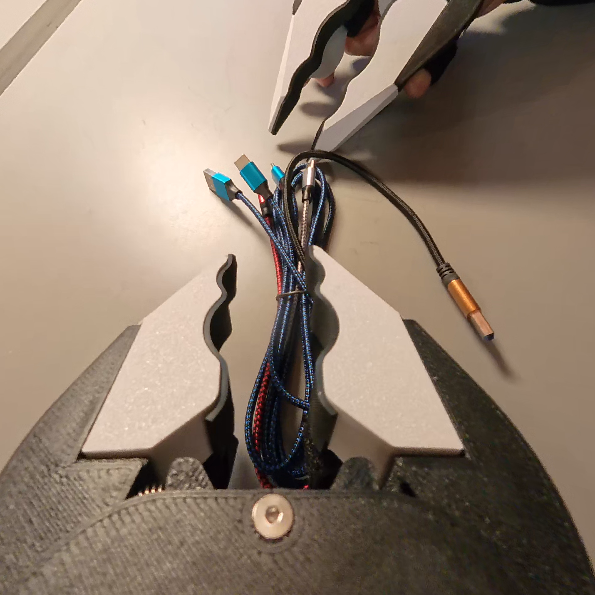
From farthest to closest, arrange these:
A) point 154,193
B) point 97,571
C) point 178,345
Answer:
point 154,193 → point 178,345 → point 97,571

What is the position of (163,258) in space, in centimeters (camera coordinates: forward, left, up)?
(19.7, 8.3, 2.4)

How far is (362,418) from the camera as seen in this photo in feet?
0.231

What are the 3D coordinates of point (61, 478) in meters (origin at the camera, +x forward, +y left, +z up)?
(0.057, 0.042, -0.032)

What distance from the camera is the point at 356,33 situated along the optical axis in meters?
0.229

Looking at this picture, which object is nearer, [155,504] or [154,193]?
[155,504]

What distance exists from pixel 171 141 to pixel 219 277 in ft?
0.597

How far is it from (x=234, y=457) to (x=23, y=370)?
125 mm

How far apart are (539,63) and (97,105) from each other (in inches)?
13.54

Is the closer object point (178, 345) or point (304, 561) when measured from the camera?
point (304, 561)

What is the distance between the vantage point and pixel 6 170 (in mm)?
236

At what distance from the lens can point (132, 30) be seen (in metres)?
0.311

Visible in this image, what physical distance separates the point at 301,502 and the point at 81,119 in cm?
32.5

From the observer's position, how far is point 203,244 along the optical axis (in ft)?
0.657

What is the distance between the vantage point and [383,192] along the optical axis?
0.208 meters

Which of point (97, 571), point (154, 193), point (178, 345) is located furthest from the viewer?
point (154, 193)

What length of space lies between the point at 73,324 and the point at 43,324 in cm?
1.8

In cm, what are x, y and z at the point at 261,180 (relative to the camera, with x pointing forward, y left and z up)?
(18.6, 2.1, 6.6)

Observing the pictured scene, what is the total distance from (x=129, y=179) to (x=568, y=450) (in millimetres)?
283

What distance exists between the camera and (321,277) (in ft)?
0.387

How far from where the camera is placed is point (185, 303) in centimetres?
9.9

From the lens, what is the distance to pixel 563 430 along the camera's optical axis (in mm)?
152

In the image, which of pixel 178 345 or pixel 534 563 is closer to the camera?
pixel 534 563
